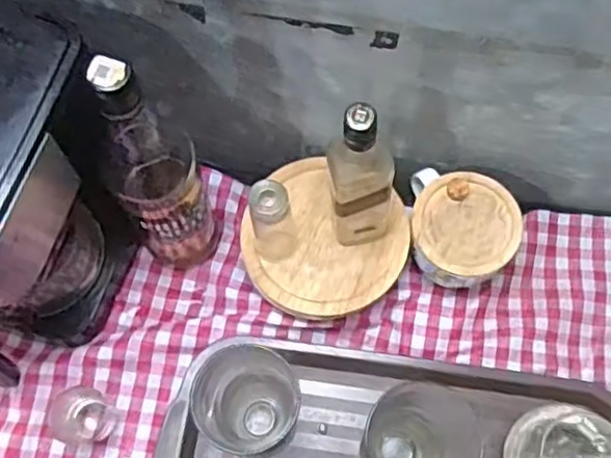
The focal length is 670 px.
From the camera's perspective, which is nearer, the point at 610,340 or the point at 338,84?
the point at 338,84

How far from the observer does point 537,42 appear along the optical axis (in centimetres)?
46.8

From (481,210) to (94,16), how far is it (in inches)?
14.42

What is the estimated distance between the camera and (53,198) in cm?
47.3

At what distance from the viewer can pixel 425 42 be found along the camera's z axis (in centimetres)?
49.3

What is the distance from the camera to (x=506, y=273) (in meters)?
0.645

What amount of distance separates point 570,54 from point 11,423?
552mm

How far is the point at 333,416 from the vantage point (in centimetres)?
61.0

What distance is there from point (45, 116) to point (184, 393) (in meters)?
0.274

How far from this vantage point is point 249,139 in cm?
68.7

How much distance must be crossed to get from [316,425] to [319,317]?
0.098 meters

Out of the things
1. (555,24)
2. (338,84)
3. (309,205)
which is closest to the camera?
(555,24)

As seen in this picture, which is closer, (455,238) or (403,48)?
(403,48)

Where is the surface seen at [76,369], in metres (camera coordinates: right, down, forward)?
(-0.208, 0.128, 0.617)

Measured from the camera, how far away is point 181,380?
24.01 inches

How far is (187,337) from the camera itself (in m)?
0.620

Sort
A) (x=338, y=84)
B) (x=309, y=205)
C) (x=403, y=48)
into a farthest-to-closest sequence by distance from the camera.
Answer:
(x=309, y=205) > (x=338, y=84) > (x=403, y=48)

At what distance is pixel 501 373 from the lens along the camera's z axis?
61.7cm

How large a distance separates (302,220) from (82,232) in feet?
0.645

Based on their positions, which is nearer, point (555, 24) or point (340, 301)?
point (555, 24)

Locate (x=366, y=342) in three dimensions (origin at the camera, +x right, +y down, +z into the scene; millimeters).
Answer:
(58, 108, 632)

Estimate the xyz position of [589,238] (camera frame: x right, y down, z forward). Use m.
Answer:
(0.286, 0.010, 0.664)

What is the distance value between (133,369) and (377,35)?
36.8cm
